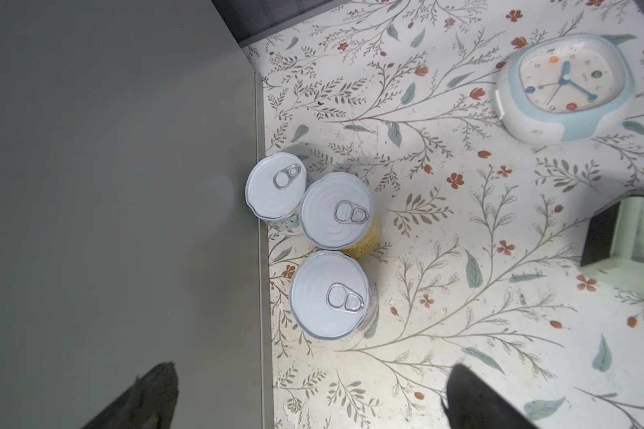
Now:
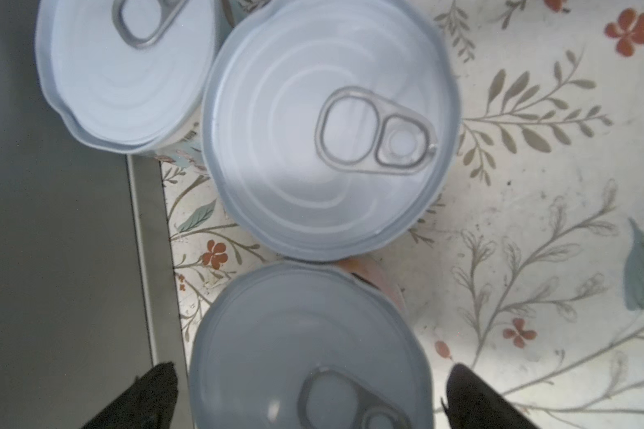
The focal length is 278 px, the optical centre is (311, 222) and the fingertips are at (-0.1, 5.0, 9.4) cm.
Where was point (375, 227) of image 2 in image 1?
[351, 239]
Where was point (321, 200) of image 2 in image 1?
[335, 232]
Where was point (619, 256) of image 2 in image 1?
[463, 265]
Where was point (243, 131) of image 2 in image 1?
[312, 212]
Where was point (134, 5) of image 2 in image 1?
[279, 177]
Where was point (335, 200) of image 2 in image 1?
[339, 232]
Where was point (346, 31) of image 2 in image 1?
[342, 185]
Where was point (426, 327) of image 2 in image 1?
[386, 300]
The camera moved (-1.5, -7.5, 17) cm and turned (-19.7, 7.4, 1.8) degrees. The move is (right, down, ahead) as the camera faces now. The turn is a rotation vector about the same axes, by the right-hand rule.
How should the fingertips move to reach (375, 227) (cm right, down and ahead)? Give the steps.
Same point in image 1: (351, 239)
Lens distortion: small
Without the rotation = (351, 239) rotated by (19.7, -7.4, -1.8) degrees = (314, 141)
Shift in y = 141 − 227 = -86 px
Pixels from centre = 141 − 222 = -81 px
Depth = (focal length × move down − pixels from centre × move ahead) / shift = (278 × (-7.5) − (-81) × 17) / (-86) = (-2085 − (-1377)) / (-86) = -708 / (-86) = 8.2 cm
Right of the camera = (x − centre x) × depth / focal length = (375 − 311) × 8.2 / 278 = 1.9 cm
Down from the camera = (y − centre y) × depth / focal length = (227 − 222) × 8.2 / 278 = 0.1 cm
From the fingertips = (right, down, depth) − fingertips = (1.9, 0.1, 8.2) − (-0.1, 5.0, 9.4) = (2.0, -4.9, -1.2) cm
Between the fingers? no
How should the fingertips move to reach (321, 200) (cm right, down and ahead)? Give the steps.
Same point in image 1: (335, 232)
Lens distortion: small
Without the rotation = (335, 232) rotated by (19.7, -7.4, -1.8) degrees = (298, 133)
Shift in y = 133 − 200 = -67 px
Pixels from centre = 133 − 222 = -89 px
Depth = (focal length × move down − pixels from centre × move ahead) / shift = (278 × (-7.5) − (-89) × 17) / (-67) = (-2085 − (-1513)) / (-67) = -572 / (-67) = 8.5 cm
Right of the camera = (x − centre x) × depth / focal length = (321 − 311) × 8.5 / 278 = 0.3 cm
Down from the camera = (y − centre y) × depth / focal length = (200 − 222) × 8.5 / 278 = -0.7 cm
From the fingertips = (right, down, depth) − fingertips = (0.3, -0.7, 8.5) − (-0.1, 5.0, 9.4) = (0.4, -5.7, -0.9) cm
Between the fingers? no
